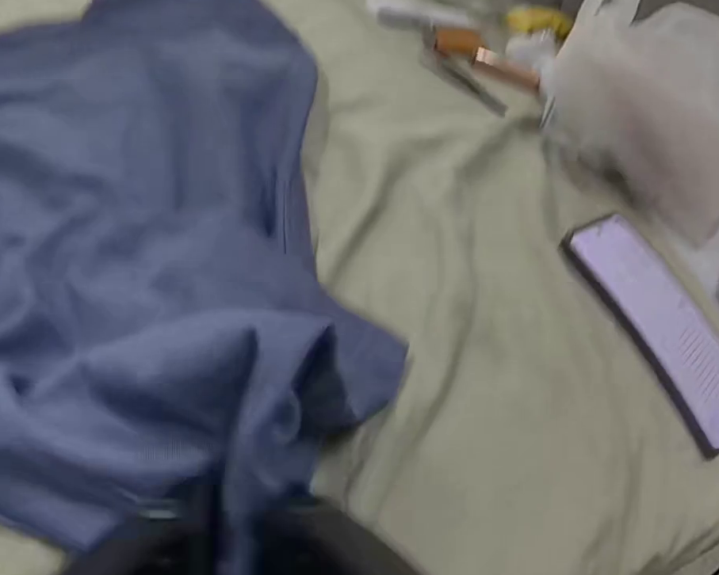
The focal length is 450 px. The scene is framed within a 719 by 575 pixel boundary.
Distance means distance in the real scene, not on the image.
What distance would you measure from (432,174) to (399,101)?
9.0 centimetres

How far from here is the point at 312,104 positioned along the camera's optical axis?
0.299m

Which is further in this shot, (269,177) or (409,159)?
(409,159)

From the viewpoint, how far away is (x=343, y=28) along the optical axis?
1.366 ft

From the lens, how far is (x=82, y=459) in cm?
10.7

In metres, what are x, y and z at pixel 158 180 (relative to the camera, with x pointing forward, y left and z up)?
(0.222, 0.107, 0.059)

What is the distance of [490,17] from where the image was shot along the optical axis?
556 millimetres

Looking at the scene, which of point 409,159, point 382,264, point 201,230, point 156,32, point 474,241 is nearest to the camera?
point 201,230

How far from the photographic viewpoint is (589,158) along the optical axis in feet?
1.097

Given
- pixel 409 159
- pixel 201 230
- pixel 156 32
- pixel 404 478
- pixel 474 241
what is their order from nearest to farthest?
pixel 404 478
pixel 201 230
pixel 474 241
pixel 409 159
pixel 156 32

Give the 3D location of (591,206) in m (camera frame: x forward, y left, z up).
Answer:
(0.305, -0.172, 0.056)

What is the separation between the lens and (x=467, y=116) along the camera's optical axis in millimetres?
340

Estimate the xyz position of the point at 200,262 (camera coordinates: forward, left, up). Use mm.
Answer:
(177, 65, 10)

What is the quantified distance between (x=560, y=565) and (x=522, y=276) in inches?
5.72

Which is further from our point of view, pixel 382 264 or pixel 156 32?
pixel 156 32

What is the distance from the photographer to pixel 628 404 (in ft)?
0.677

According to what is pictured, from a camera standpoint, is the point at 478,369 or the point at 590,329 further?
the point at 590,329

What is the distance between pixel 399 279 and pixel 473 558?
12.8 centimetres

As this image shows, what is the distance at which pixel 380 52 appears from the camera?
38.9cm

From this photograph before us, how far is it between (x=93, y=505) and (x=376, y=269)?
0.158m

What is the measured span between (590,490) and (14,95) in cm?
43.9

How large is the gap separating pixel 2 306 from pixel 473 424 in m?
0.208

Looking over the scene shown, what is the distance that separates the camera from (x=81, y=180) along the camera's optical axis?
0.211m
